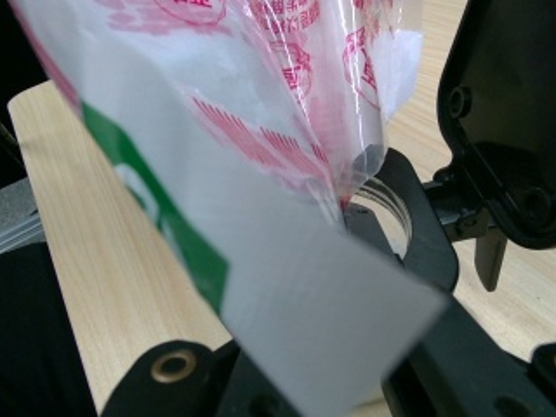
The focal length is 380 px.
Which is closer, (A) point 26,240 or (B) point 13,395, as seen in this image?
(B) point 13,395

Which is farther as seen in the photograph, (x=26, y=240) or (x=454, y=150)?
(x=26, y=240)

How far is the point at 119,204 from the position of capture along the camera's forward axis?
28.2cm

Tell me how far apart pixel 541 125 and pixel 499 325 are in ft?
0.381

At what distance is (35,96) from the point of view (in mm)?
427

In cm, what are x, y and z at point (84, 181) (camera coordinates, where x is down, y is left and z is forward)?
(-2.1, 15.4, 30.9)

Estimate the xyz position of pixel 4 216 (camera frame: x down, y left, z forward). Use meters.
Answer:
(0.027, 0.940, 1.349)

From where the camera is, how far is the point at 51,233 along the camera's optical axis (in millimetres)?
275

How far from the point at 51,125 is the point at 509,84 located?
1.314ft

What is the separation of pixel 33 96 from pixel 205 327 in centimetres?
37.2

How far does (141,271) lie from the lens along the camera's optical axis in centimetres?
23.5

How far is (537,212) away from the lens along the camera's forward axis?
0.090 m

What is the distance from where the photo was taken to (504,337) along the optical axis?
16.5 centimetres

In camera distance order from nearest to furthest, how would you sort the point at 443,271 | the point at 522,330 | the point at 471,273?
the point at 443,271 → the point at 522,330 → the point at 471,273

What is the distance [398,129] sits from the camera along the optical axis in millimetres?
275

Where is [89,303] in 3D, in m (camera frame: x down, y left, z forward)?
(0.056, 0.110, 0.227)

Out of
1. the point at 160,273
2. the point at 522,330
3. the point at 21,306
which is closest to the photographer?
the point at 522,330

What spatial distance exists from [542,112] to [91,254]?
255 millimetres

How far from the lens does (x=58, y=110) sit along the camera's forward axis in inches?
15.66

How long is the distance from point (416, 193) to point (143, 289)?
0.556 feet

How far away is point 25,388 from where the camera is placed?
28.8cm

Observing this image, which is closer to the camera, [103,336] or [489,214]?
[489,214]
